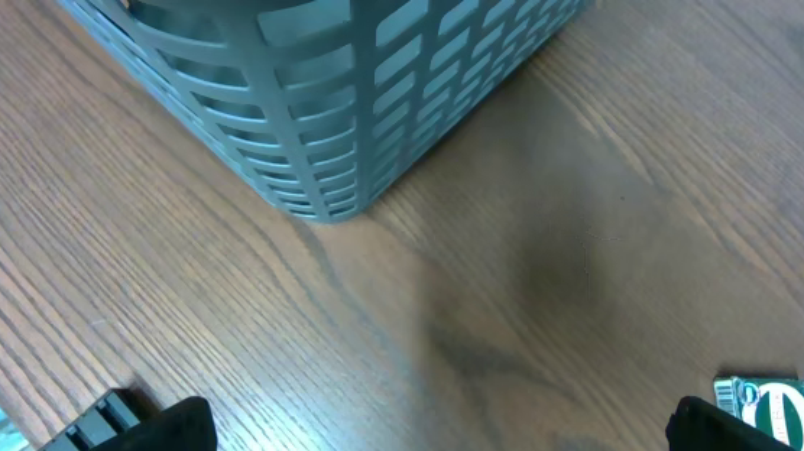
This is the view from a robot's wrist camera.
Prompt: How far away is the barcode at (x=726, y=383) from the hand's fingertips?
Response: 32.5 centimetres

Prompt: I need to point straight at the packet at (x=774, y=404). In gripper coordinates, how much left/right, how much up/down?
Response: right by 23.7 centimetres; down by 16.3 centimetres

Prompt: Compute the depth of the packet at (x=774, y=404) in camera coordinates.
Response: 32.8 centimetres

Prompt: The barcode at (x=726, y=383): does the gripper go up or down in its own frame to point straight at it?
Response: down

